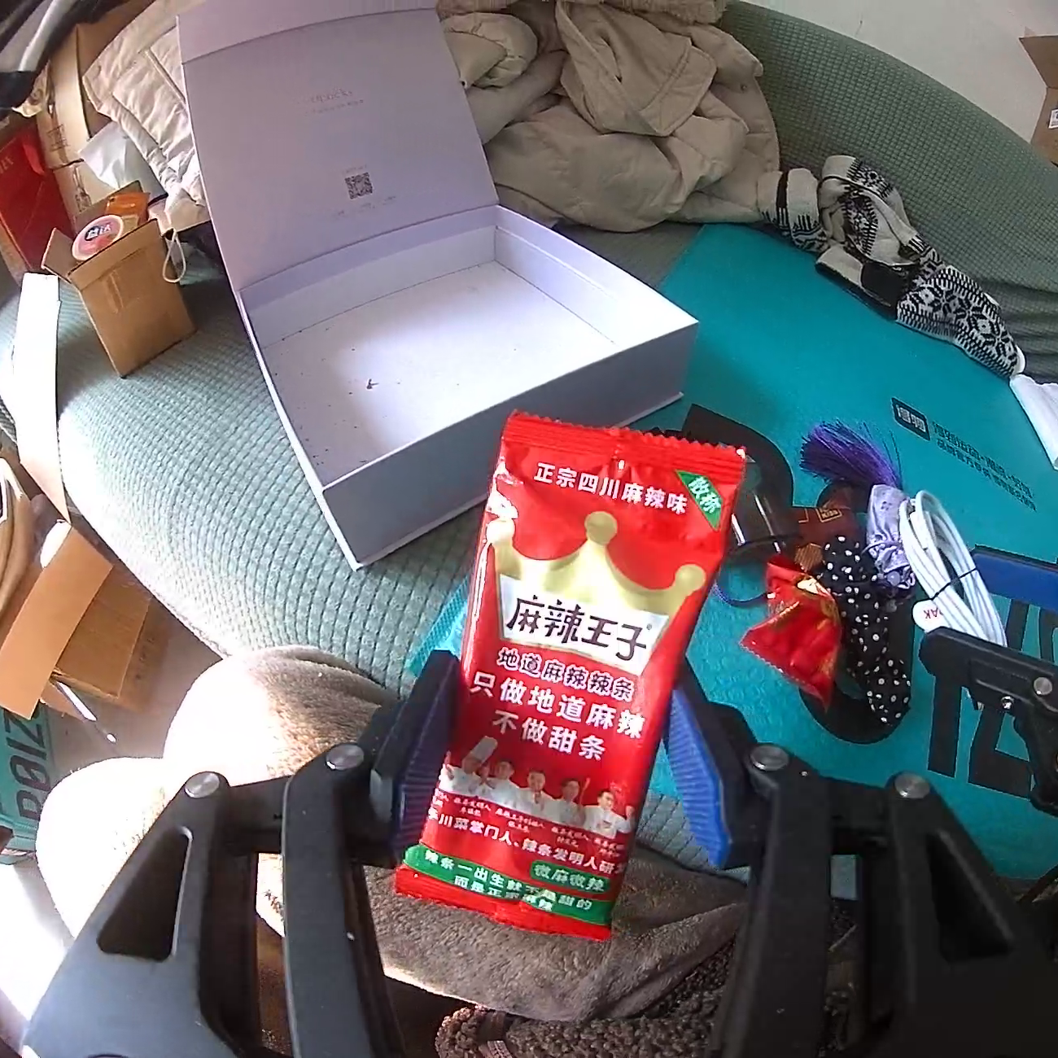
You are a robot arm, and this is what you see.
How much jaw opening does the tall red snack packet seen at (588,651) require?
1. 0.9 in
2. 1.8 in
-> 2
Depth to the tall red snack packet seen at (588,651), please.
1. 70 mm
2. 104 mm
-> 2
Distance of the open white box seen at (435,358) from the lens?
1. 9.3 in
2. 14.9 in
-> 2
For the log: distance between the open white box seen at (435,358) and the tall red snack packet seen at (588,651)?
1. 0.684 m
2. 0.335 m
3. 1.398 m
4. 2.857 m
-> 2
